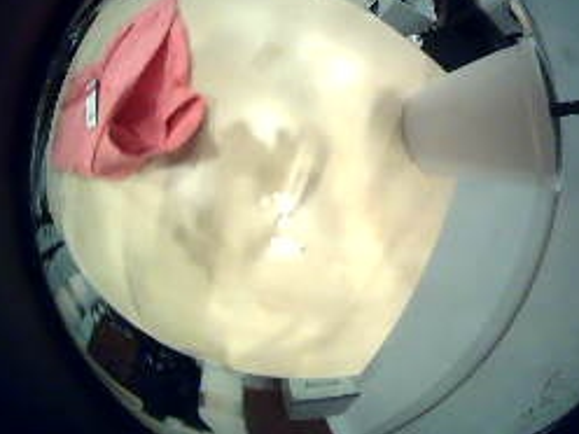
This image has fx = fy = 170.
the spot at (236, 150) camera range:
8.6 inches
the spot at (447, 92) observed depth:
4.3 inches
the spot at (330, 141) range from camera:
8.6 inches
depth at the spot at (269, 75):
7.5 inches
direct distance the spot at (236, 150)–the spot at (330, 141):
4.9 inches
the spot at (234, 162) z-depth:
8.8 inches
farther of the spot at (458, 260) and the spot at (276, 199):
the spot at (458, 260)
